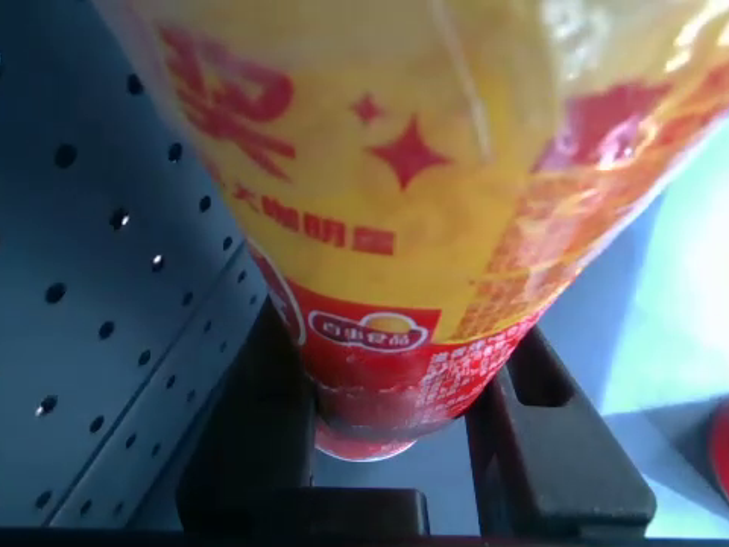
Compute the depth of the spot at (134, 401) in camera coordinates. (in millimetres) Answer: Estimated at 176 mm.
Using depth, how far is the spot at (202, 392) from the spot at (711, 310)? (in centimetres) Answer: The distance is about 24.6 cm.
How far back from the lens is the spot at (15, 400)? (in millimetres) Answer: I'd estimate 128 mm.
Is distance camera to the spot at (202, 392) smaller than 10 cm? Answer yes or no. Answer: No.
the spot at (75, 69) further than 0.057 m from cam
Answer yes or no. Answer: Yes.
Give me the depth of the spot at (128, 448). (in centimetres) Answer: Roughly 18.4 cm from the viewpoint.
